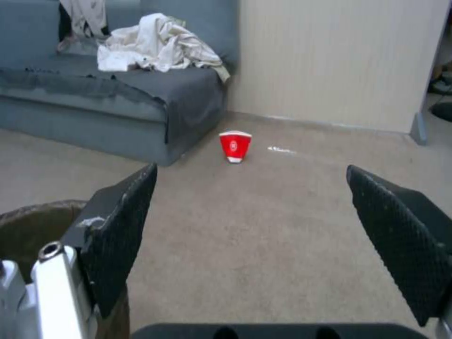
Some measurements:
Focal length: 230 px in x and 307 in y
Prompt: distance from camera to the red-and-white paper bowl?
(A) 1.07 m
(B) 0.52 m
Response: A

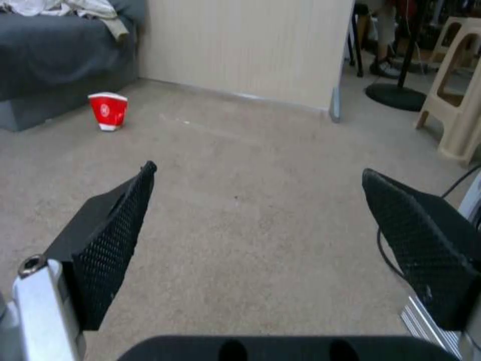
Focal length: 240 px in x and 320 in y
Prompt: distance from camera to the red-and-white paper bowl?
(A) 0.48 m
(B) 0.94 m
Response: B

